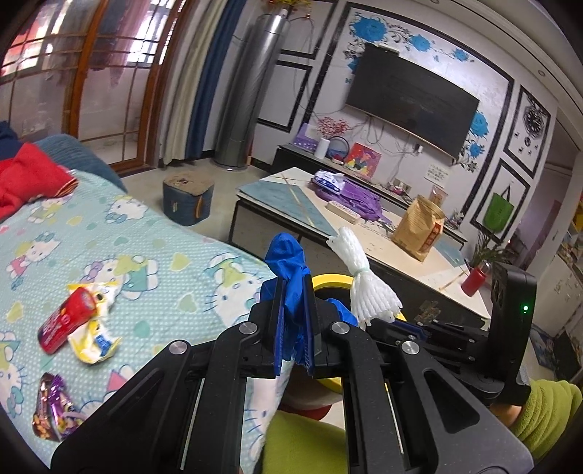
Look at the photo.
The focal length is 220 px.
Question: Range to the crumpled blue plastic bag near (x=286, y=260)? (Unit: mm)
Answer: About 125 millimeters

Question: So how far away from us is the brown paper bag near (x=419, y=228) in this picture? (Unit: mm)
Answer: About 846 millimeters

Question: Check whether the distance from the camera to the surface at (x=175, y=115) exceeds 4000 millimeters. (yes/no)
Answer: No

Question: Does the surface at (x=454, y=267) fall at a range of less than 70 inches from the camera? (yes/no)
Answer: Yes

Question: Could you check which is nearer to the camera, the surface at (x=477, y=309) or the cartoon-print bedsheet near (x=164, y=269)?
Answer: The cartoon-print bedsheet near (x=164, y=269)

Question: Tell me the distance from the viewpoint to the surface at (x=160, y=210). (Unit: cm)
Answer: About 131.8 centimeters

